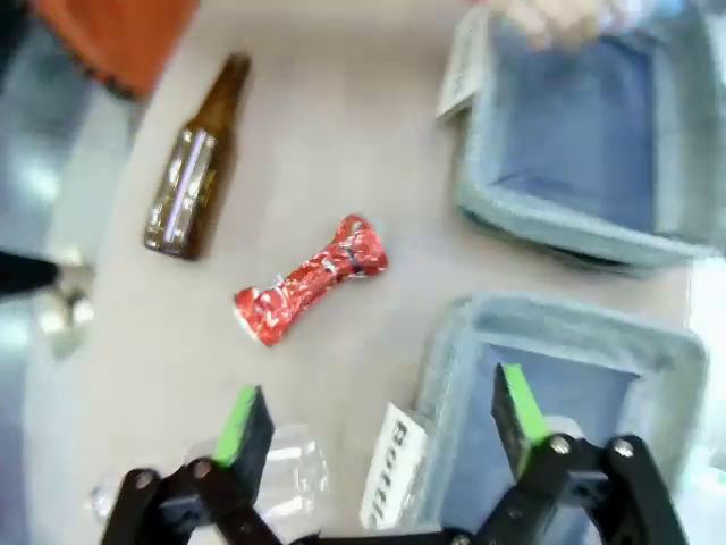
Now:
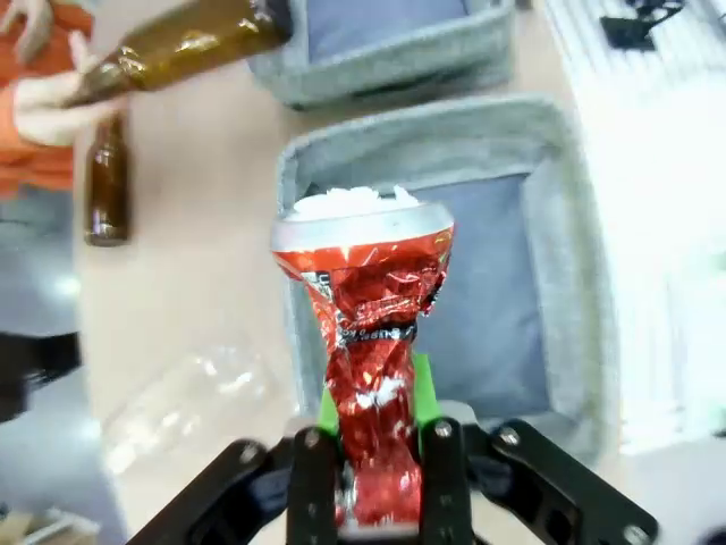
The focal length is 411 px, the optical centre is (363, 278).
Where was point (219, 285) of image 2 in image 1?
[302, 366]
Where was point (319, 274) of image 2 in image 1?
moved
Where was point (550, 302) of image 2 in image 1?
hidden
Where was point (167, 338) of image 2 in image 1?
[209, 394]
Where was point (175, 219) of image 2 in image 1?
[268, 263]
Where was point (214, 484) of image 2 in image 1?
on the gripper
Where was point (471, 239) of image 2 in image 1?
[575, 418]
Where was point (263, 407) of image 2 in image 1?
[307, 506]
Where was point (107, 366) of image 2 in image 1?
[112, 385]
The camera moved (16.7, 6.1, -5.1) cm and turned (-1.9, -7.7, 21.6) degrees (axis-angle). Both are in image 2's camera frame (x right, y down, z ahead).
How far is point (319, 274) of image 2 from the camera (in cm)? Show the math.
In image 1: it moved, so can't triangulate
Depth by eye ≈ 10.6 cm
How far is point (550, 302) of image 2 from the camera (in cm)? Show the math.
In image 1: hidden, so can't triangulate
Depth by eye ≈ 32.0 cm
